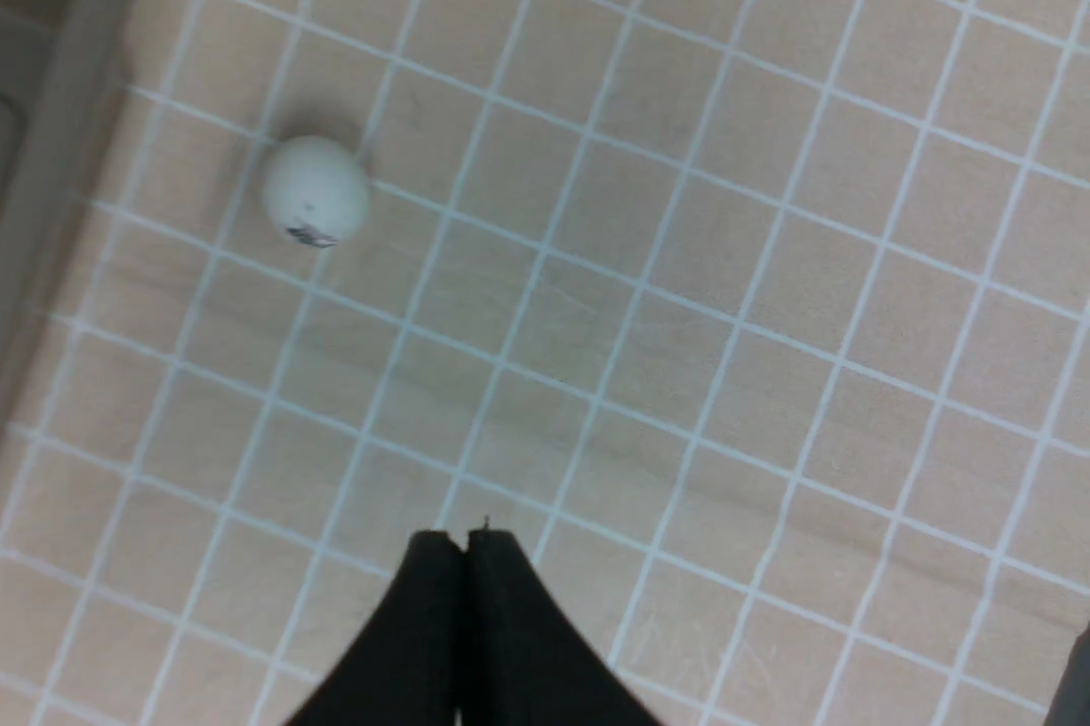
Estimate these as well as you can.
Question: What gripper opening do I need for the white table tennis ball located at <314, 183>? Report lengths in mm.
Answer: 37 millimetres

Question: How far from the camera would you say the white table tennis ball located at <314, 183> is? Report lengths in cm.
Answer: 32.1 centimetres

